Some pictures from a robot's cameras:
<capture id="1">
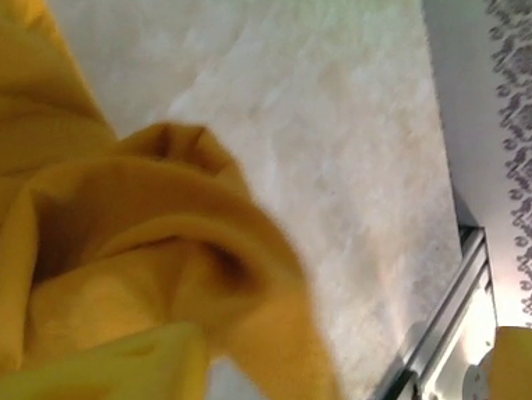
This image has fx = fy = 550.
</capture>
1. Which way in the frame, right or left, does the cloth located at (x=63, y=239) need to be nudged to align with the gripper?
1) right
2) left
1)
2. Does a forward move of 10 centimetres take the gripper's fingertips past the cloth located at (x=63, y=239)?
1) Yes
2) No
1)
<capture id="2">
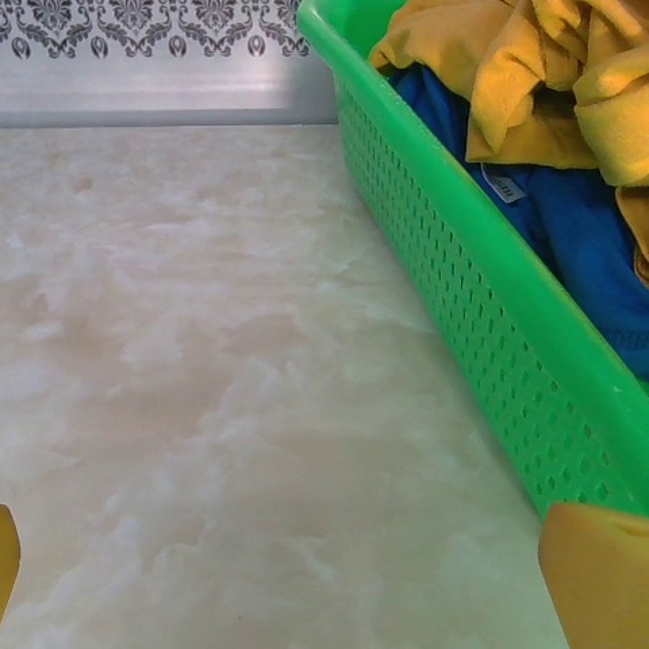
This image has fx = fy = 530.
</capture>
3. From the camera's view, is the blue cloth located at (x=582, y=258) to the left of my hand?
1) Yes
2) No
2)
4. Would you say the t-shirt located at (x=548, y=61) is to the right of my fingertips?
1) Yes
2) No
1)
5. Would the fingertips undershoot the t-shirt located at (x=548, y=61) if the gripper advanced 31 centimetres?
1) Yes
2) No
2)
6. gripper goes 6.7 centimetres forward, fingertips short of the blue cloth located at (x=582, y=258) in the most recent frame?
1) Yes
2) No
1)
